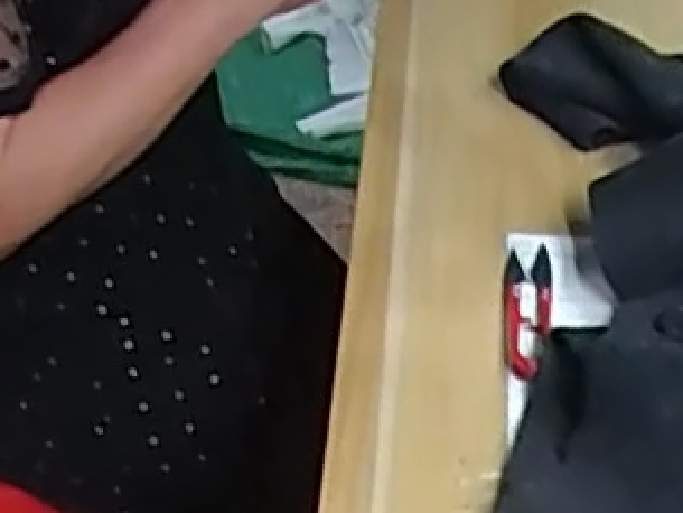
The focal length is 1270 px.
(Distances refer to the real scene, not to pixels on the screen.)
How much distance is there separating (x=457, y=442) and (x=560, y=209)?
8.29 inches

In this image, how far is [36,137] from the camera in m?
0.693

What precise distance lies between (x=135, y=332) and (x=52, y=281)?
6.5 cm

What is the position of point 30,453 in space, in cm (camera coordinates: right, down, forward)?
(-21.9, 13.8, 88.6)

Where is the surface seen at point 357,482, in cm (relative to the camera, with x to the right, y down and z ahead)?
(0.8, 11.4, 64.1)

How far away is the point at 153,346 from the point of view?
85.9 cm

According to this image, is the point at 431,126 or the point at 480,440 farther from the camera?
the point at 431,126

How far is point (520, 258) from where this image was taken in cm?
78.7

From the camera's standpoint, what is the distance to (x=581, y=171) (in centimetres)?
83.3

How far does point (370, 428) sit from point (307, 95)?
1485 mm

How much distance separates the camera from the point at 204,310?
88.8cm

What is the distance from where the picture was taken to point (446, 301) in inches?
29.32

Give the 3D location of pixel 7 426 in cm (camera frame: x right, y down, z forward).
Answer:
(-23.0, 11.7, 87.1)

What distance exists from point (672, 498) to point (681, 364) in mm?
72

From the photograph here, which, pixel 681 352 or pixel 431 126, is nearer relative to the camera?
pixel 681 352

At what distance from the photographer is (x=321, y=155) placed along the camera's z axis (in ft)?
6.586

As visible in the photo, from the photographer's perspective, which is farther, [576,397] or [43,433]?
[43,433]

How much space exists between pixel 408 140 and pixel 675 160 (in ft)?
0.613

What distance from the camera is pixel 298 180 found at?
1980 mm

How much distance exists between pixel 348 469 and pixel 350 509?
0.090 feet

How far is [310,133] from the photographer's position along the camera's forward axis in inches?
79.34

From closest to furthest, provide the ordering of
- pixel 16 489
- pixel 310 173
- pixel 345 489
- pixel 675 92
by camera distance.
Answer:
1. pixel 345 489
2. pixel 675 92
3. pixel 16 489
4. pixel 310 173

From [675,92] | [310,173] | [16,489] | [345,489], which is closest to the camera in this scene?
[345,489]
